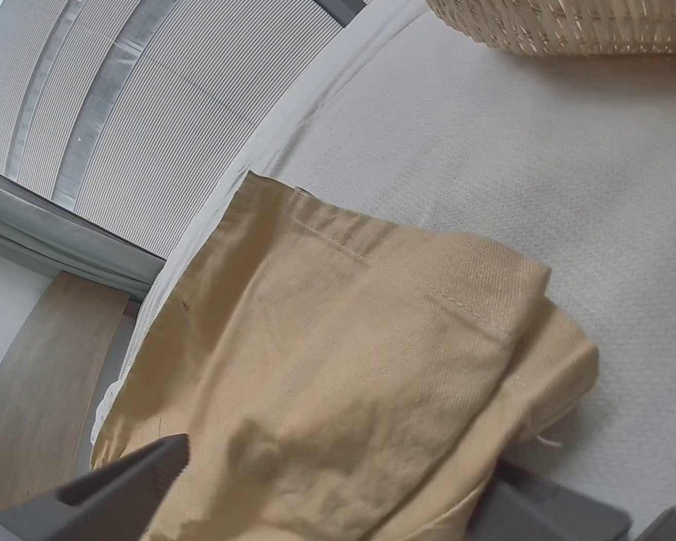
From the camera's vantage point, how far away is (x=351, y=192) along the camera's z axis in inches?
7.07

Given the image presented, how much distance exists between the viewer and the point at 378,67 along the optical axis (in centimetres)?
27.3

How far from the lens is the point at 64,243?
0.82 metres

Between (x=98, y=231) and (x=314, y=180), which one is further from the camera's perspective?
(x=98, y=231)

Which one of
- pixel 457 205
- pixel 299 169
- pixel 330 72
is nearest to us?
pixel 457 205

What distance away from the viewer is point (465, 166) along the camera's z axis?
11.8 cm

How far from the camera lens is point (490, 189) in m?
0.10

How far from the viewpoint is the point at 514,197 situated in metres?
0.09

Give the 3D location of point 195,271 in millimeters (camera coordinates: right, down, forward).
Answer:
(-117, -1, 201)

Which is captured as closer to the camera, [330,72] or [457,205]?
[457,205]

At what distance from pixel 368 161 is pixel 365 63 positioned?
0.782 feet

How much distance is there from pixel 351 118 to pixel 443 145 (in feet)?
0.47

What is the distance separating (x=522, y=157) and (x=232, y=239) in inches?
7.41

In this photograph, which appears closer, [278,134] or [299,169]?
[299,169]

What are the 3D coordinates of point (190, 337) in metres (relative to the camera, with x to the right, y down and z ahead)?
(-0.121, 0.053, 0.194)

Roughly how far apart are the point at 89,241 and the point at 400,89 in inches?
52.35

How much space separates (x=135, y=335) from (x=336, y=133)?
100.6 centimetres

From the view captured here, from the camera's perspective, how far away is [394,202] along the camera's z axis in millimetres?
144

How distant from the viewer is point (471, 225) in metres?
0.10

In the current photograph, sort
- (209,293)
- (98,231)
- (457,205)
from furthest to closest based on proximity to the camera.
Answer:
1. (98,231)
2. (209,293)
3. (457,205)

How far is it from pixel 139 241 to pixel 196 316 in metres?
1.23

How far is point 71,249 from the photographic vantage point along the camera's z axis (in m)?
0.85

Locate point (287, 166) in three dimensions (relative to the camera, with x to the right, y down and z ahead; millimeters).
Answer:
(-58, -126, 310)
